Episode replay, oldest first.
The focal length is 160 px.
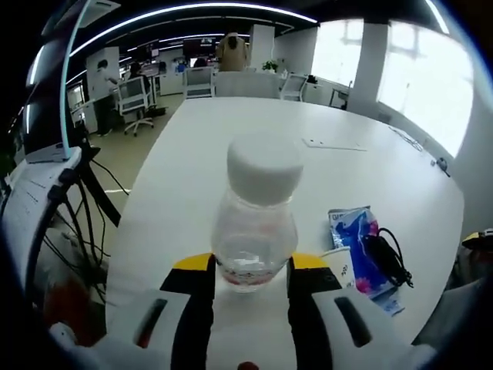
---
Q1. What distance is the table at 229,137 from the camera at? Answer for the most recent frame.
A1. approximately 45.3 centimeters

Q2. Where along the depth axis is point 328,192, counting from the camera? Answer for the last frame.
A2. approximately 31.0 centimeters

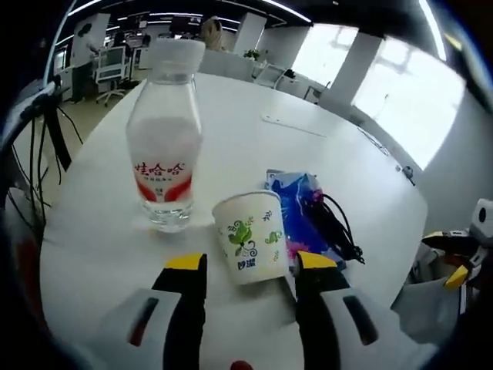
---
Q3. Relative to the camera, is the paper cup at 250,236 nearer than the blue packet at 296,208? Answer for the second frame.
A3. yes

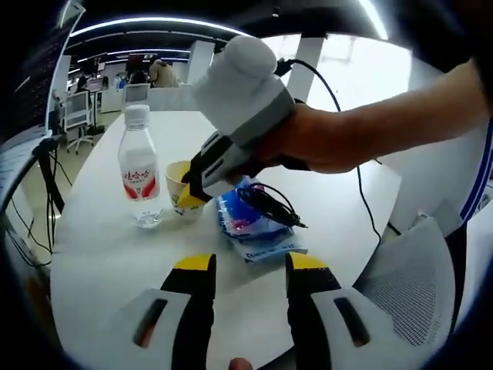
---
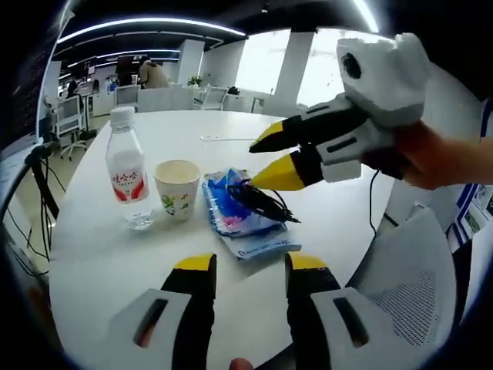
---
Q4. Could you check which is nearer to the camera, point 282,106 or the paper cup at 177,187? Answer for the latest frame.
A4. the paper cup at 177,187

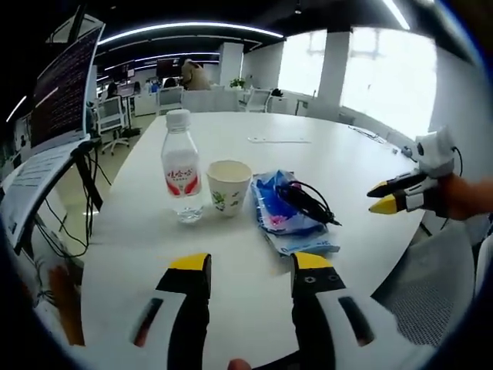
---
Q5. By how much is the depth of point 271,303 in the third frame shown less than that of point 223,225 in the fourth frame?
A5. 7.1 centimeters

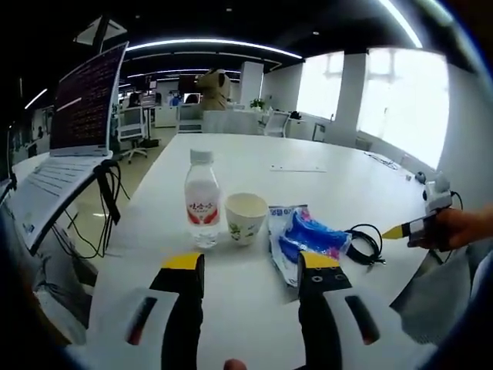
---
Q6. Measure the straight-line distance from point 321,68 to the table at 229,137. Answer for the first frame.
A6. approximately 428.5 centimeters

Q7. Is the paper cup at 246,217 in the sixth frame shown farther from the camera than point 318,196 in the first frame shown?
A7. no

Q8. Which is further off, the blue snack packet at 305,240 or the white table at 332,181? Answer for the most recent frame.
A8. the white table

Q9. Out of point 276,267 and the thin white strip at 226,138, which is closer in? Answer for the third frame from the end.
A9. point 276,267

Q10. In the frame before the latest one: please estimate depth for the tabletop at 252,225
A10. approximately 27.0 centimeters

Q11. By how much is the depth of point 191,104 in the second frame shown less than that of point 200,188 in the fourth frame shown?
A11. 24.0 centimeters

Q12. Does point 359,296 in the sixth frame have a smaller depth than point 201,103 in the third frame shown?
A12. yes

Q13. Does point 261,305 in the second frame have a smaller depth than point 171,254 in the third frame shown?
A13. yes

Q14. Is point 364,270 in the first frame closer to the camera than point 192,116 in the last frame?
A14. yes

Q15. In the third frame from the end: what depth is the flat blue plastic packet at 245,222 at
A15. approximately 23.1 centimeters

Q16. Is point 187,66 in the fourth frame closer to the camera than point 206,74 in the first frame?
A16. no

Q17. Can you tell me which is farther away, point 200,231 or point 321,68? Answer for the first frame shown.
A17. point 321,68

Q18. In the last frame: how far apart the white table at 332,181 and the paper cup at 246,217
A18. approximately 49.5 centimeters

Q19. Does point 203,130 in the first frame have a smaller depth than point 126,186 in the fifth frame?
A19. no

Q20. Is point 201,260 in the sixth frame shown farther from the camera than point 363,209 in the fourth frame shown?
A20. no

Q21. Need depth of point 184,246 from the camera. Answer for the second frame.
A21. approximately 15.7 centimeters

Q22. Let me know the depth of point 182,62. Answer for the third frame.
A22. approximately 447.6 centimeters

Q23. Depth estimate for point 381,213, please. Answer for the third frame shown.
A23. approximately 43.0 centimeters

